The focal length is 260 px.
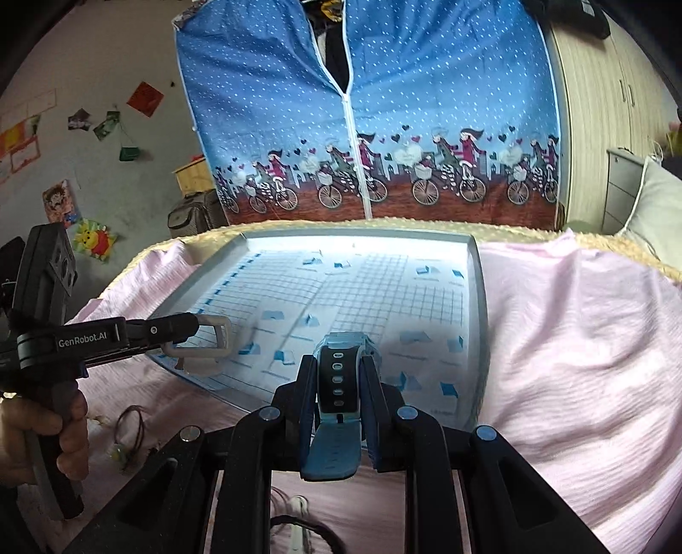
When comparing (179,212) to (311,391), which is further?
(179,212)

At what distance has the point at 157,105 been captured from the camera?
1518 millimetres

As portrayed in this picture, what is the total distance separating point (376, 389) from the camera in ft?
0.294

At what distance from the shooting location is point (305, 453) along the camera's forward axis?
0.067m

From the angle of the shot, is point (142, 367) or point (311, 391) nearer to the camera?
point (311, 391)

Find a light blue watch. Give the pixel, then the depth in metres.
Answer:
(336, 374), 0.110 metres

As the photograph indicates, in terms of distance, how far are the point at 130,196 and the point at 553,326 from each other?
250.0 centimetres

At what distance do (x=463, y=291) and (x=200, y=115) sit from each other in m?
1.319

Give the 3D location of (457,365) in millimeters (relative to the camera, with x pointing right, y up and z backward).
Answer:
(95, -55, -187)

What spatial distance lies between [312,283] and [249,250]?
16.6 cm

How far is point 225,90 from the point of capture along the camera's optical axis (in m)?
0.788

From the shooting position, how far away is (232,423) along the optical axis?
0.178m

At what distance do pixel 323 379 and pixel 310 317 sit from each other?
15.5cm

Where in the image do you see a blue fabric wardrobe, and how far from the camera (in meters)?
(362, 107), 0.712 meters

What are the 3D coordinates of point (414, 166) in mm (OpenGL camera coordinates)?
(265, 444, -785)

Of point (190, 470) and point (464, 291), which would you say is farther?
point (464, 291)

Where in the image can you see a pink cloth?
(575,340)

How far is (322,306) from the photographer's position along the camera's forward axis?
0.271m

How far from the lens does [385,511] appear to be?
11.0 cm

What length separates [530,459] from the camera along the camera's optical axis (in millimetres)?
104
